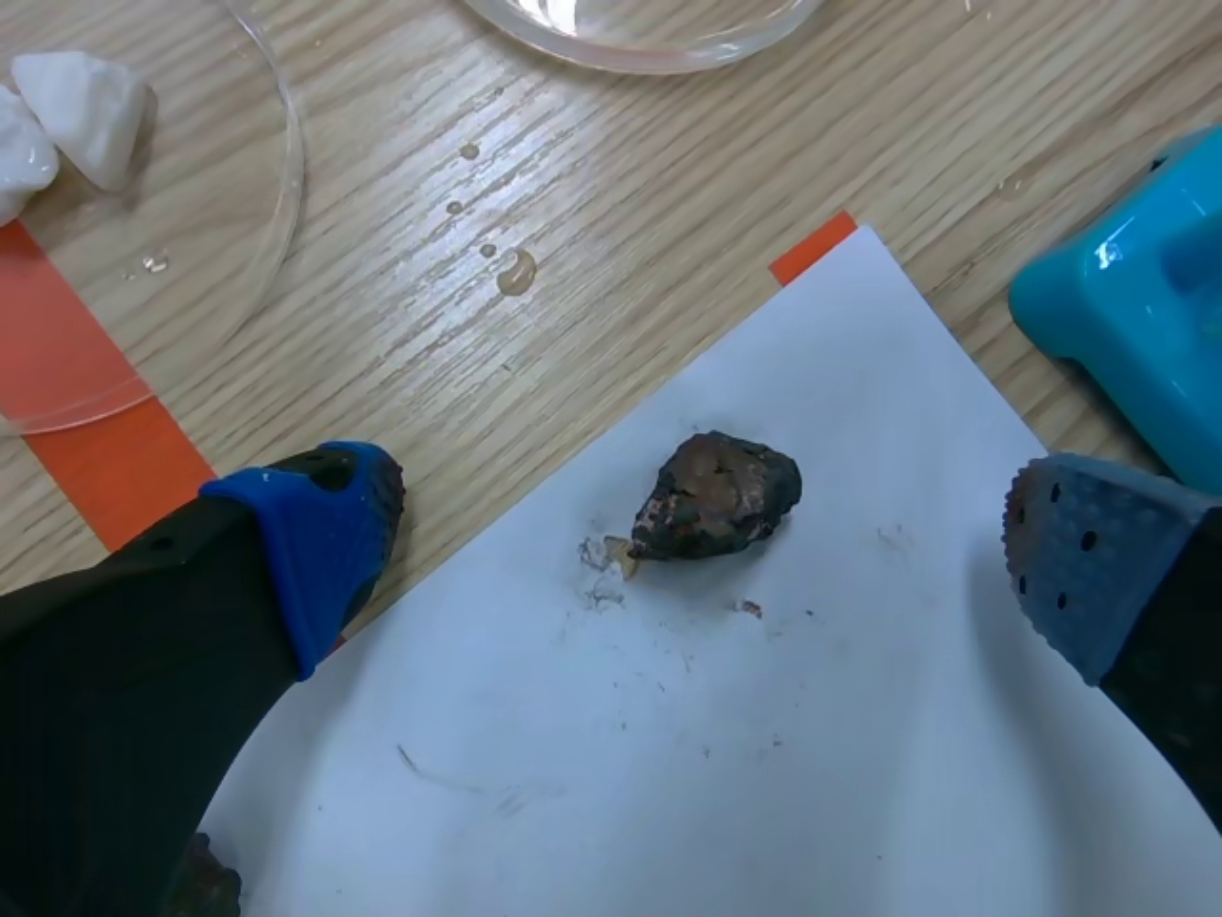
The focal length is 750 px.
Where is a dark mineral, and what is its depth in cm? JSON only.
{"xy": [722, 495], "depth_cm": 10.8}
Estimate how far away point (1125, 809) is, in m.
0.126
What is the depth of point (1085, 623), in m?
0.093
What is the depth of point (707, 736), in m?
0.121
